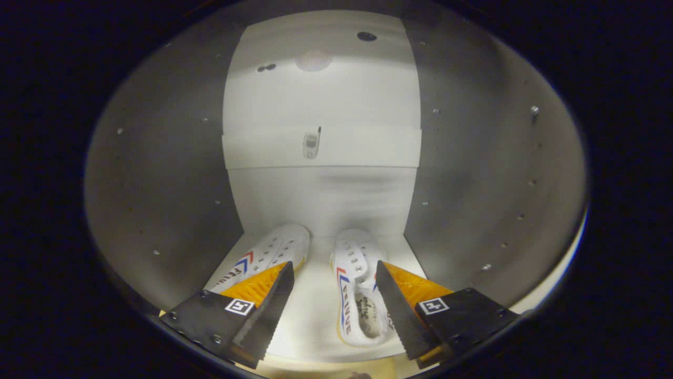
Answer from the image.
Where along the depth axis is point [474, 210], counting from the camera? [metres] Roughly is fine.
about 0.13 m
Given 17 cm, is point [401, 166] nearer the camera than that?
no
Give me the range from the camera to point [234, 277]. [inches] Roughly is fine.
about 7 in
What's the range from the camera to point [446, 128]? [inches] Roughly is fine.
about 7 in
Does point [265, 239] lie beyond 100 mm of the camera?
yes
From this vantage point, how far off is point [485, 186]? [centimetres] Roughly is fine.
about 11 cm
